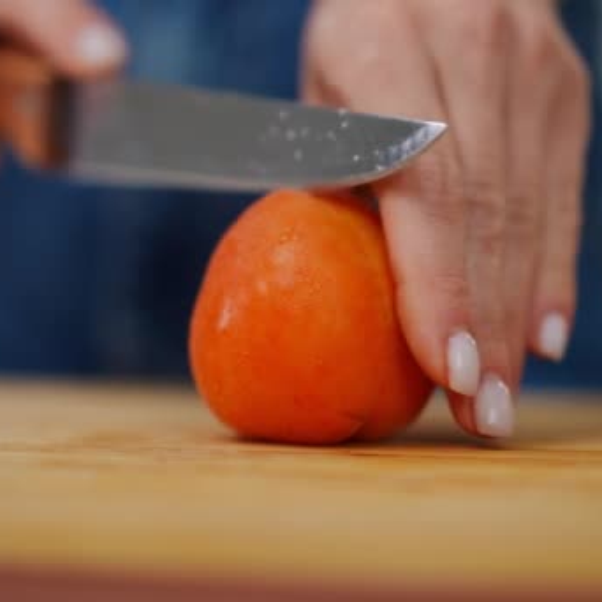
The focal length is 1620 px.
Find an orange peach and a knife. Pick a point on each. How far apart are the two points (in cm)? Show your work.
Orange peach: pixel (305, 326), depth: about 33.4 cm
Knife: pixel (176, 131), depth: about 41.5 cm
Offset in the image plane: about 5.9 cm
Depth offset = 41.5 - 33.4 = 8.1 cm
Straight-line distance = sqrt(offset in the image plane^2 + depth offset^2) = sqrt(5.9^2 + 8.1^2) = 10.0 cm
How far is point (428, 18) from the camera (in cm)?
36.5
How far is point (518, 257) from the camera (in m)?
0.37
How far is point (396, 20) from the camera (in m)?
0.36
